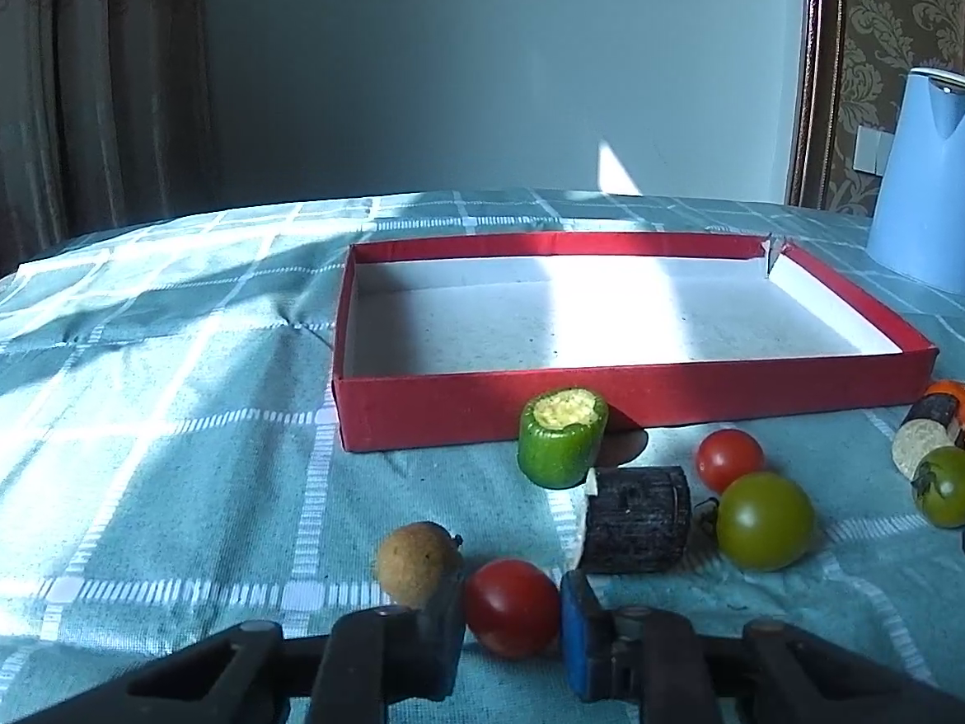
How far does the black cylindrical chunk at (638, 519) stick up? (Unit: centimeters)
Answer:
approximately 3.0 centimetres
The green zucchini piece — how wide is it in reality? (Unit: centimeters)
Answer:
approximately 3.1 centimetres
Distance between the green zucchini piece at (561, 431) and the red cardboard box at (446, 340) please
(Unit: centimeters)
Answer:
approximately 13.5 centimetres
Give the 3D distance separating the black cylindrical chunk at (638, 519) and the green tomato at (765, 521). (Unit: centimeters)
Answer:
approximately 4.4 centimetres
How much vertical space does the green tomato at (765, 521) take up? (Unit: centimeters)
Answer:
approximately 2.7 centimetres
